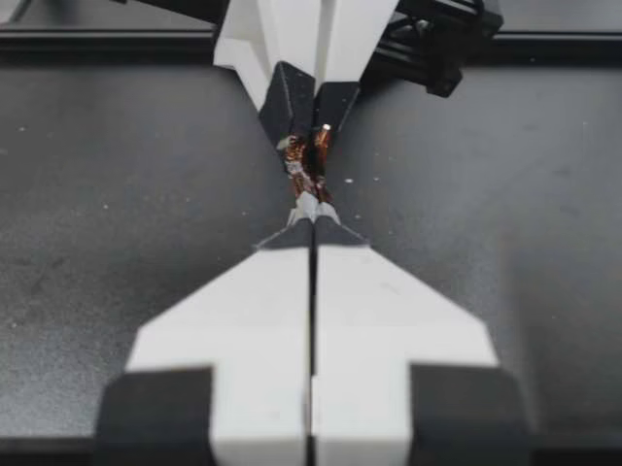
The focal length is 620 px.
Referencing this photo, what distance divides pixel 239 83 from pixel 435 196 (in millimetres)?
213

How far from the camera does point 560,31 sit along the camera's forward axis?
60.1cm

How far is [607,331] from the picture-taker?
39.4 cm

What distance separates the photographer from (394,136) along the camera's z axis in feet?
1.695

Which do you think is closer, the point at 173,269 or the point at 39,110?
the point at 173,269

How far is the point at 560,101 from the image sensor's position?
1.806 ft

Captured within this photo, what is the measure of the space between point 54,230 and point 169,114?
14.8cm

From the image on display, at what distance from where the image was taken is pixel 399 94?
554mm

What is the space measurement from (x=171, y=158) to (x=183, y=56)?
144mm

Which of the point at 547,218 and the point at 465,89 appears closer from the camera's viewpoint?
the point at 547,218

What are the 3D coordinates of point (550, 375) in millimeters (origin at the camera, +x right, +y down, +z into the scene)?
(146, 81, 373)

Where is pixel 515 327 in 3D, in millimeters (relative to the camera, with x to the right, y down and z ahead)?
(132, 55, 395)

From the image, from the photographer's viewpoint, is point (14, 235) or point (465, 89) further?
point (465, 89)

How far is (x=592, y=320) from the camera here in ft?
1.311

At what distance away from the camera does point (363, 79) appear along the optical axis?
0.568 m

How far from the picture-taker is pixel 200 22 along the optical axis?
61.1 centimetres

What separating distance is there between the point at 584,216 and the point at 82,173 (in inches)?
15.13

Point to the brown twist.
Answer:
[304,176]
